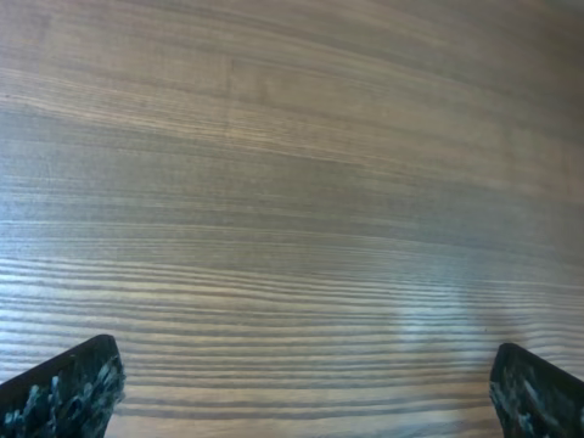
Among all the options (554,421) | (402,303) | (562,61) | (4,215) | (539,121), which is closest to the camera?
(554,421)

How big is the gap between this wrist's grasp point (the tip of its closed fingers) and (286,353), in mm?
253

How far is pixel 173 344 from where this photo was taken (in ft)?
1.017

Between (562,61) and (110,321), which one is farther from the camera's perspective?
(562,61)

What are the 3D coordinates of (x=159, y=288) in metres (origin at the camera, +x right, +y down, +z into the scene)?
(-0.105, 0.056, 0.320)

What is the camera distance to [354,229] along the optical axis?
39.4cm

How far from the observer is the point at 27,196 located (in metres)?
0.311

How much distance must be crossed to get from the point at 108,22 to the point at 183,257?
0.781 ft

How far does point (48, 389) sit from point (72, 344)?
25.3cm

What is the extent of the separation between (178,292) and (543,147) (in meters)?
0.519

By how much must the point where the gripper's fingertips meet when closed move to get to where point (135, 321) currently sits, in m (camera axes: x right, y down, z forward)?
(-0.123, 0.045, 0.212)

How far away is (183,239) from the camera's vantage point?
33.8 centimetres

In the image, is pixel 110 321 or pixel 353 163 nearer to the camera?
pixel 110 321

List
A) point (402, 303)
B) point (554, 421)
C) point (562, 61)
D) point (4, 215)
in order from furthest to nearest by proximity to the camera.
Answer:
1. point (562, 61)
2. point (402, 303)
3. point (4, 215)
4. point (554, 421)

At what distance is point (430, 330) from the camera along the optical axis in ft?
1.267

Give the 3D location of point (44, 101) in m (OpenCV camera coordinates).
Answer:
(-0.206, -0.098, 0.338)

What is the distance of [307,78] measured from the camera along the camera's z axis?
436 mm

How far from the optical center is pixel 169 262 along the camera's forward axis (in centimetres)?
32.9

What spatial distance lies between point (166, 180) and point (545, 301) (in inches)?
17.35

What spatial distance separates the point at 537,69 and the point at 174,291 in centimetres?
61.8

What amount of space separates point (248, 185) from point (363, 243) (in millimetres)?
126

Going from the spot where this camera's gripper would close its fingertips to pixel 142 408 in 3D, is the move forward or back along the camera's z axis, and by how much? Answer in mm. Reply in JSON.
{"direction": "forward", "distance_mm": 196}

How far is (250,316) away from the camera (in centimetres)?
33.5

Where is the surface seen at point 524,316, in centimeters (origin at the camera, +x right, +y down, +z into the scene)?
(26.4, 11.1, 43.1)

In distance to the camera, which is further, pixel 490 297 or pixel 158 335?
pixel 490 297

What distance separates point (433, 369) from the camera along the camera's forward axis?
1.227ft

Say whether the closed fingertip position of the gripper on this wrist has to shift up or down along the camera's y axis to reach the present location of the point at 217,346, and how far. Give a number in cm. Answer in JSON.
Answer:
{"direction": "down", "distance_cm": 6.8}
